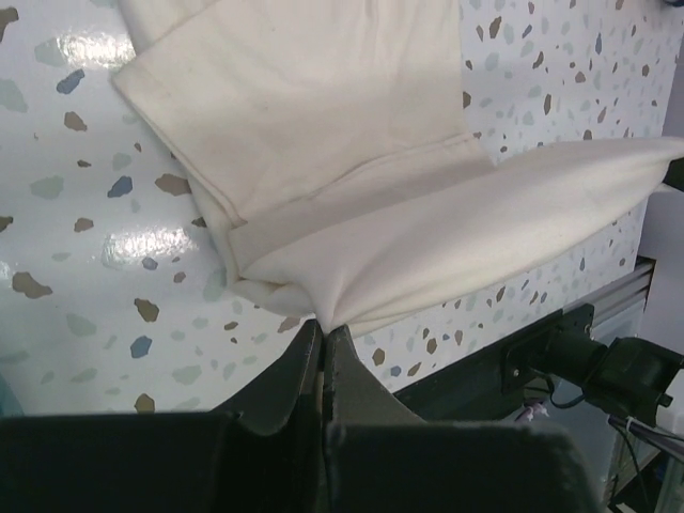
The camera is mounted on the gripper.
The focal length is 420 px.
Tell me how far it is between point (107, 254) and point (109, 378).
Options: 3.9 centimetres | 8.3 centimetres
8.3 centimetres

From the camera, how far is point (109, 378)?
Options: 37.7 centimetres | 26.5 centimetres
26.5 centimetres

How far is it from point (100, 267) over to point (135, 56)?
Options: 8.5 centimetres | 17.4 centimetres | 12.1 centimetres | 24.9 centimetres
12.1 centimetres

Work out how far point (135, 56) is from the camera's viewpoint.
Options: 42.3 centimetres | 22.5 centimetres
22.5 centimetres

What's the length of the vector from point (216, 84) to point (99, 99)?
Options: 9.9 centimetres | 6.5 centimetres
6.5 centimetres

